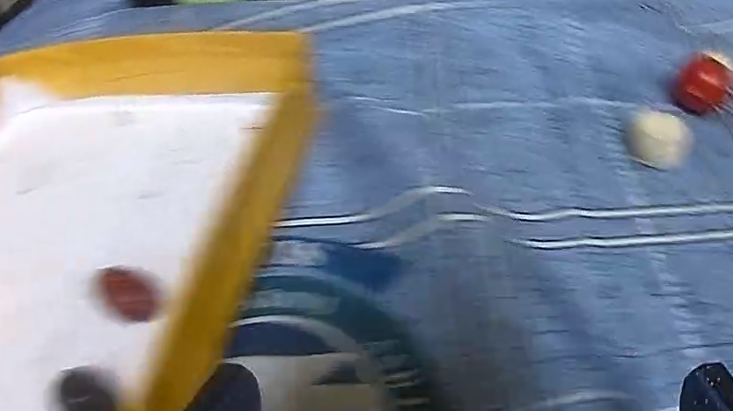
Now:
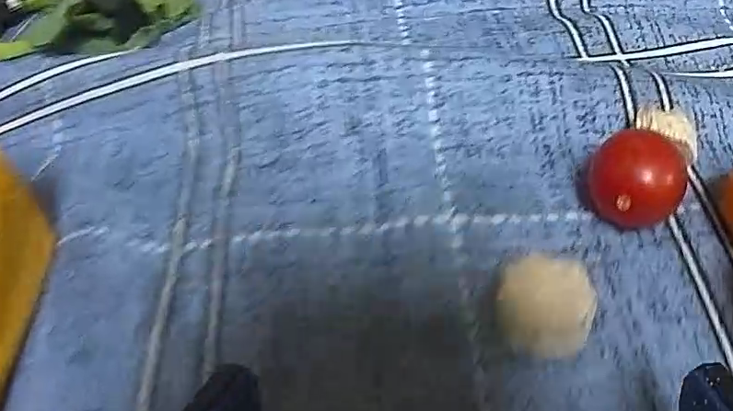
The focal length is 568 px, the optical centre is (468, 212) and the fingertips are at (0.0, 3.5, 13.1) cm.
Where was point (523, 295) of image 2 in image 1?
[648, 125]
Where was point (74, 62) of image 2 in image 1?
[304, 4]
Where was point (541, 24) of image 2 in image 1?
[633, 7]
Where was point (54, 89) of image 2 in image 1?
[290, 21]
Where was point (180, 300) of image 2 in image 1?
[431, 137]
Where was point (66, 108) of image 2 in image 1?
[314, 30]
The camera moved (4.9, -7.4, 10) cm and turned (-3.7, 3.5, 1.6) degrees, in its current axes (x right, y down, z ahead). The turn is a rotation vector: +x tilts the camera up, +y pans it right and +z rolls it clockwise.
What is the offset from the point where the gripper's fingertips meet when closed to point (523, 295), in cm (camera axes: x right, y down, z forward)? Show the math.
Match in image 1: (648, 125)
Lens distortion: small
With the camera's turn undone = (648, 125) rotated by (3.7, -3.5, -1.6) degrees = (609, 84)
Shift in y = 84 - 295 = -211 px
Pixels from centre = 84 - 212 = -128 px
Depth = (focal length * move down - pixels from centre * move ahead) / shift = (568 * (-7.4) - (-128) * 10) / (-211) = (-4203.2 - (-1280)) / (-211) = -2923.2 / (-211) = 13.9 cm
Right of the camera = (x - centre x) * depth / focal length = (523 - 468) * 13.9 / 568 = 1.3 cm
Down from the camera = (y - centre y) * depth / focal length = (295 - 212) * 13.9 / 568 = 2.0 cm
From the fingertips = (right, down, depth) - fingertips = (1.3, 2.0, 13.9) - (0.0, 3.5, 13.1) = (1.3, -1.5, 0.8) cm
Would the fingertips close on that exact spot? maybe
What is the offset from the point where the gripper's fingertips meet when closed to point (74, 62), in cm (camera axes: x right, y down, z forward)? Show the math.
Match in image 1: (304, 4)
Lens distortion: too large to triangulate
Estimated depth ~ 18.9 cm
Right of the camera ~ -16.5 cm
Down from the camera ~ -6.3 cm
From the fingertips = (right, down, depth) - fingertips = (-16.5, -6.3, 18.9) - (0.0, 3.5, 13.1) = (-16.5, -9.8, 5.8) cm
Would the fingertips close on that exact spot? no
